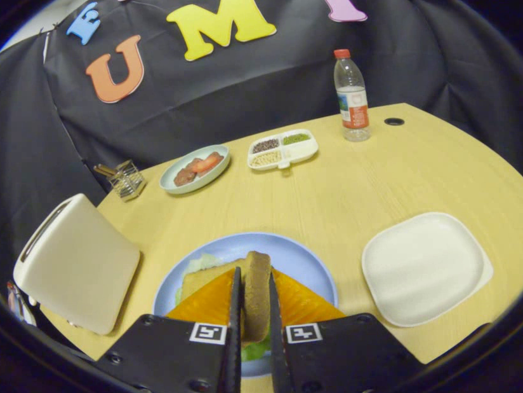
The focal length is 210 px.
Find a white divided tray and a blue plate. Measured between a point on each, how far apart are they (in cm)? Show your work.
White divided tray: at (296, 152), depth: about 43.2 cm
Blue plate: at (296, 262), depth: about 20.9 cm
Offset in the image plane: about 17.7 cm
Depth offset = 43.2 - 20.9 = 22.3 cm
Total distance = sqrt(offset in the image plane^2 + depth offset^2) = sqrt(17.7^2 + 22.3^2) = 28.5 cm
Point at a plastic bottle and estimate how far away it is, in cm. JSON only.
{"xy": [349, 84], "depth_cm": 33.7}
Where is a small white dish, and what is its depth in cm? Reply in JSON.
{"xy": [174, 189], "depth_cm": 43.3}
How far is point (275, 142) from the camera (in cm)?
51.3
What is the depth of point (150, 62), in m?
0.574
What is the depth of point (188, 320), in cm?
7.1
